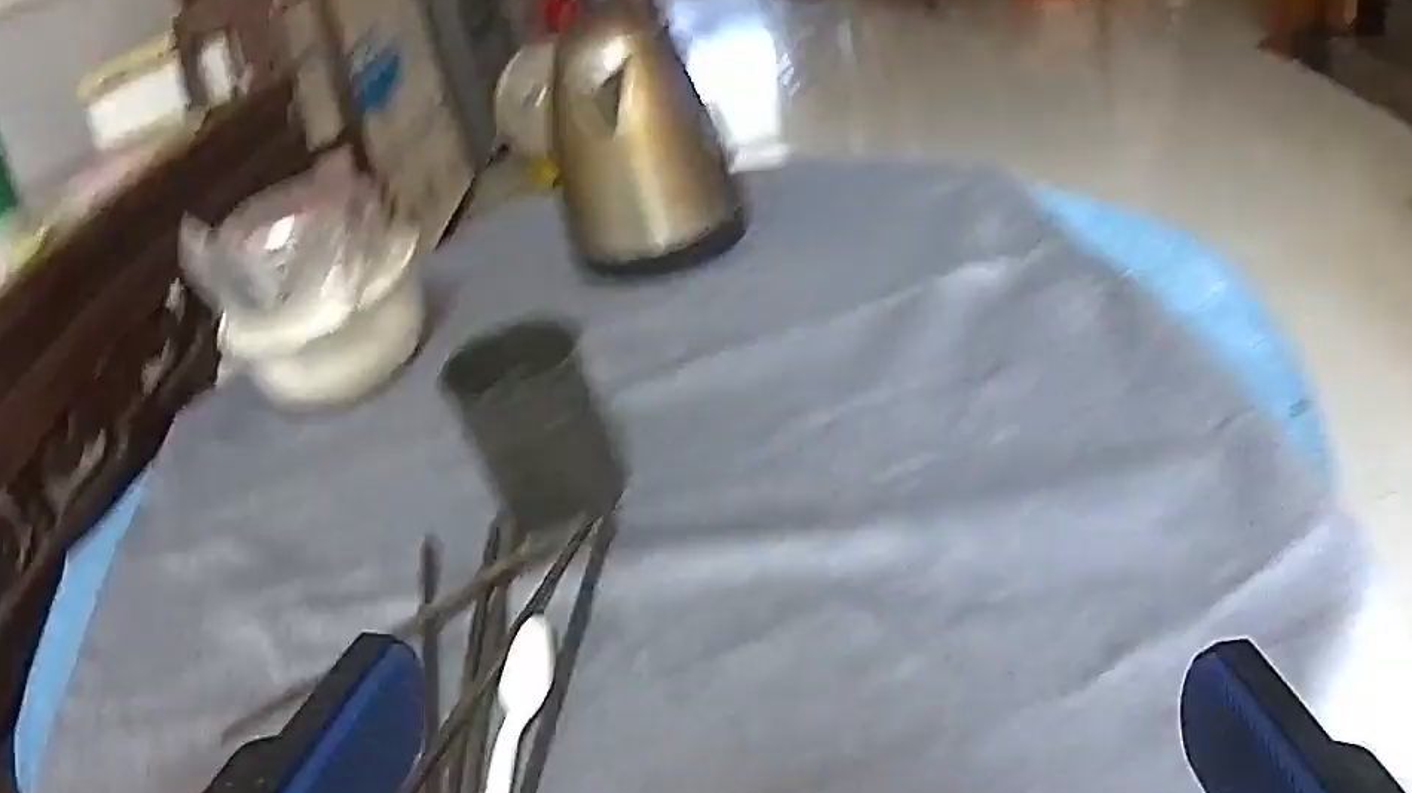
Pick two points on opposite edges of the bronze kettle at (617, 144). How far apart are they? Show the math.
Actual span ≈ 12.7 cm
Opposite edges: (557, 166), (709, 113)
Span in the image = √((709 − 557)² + (166 − 113)²) = 161 px
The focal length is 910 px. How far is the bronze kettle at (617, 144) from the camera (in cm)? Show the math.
Distance from the camera = focal length × actual span ÷ span in the image = 910 × 12.7 ÷ 161 = 71.8 cm
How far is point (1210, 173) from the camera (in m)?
2.015
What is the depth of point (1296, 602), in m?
0.324
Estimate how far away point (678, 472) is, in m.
0.460
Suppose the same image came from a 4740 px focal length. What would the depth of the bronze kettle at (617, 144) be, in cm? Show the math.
Distance from the camera = focal length × actual span ÷ span in the image = 4740 × 12.7 ÷ 161 = 373.9 cm
